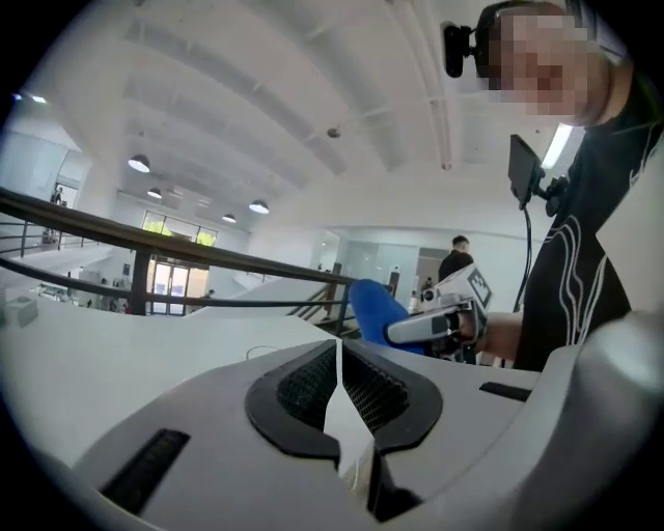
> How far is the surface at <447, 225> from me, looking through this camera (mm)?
2546 millimeters
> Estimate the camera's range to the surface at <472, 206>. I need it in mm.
2286 millimeters
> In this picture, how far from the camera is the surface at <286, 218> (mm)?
5079 millimeters
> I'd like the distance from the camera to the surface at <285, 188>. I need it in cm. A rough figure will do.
494 centimeters
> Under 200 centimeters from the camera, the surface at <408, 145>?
no
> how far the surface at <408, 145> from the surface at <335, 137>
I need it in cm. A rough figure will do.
162 centimeters
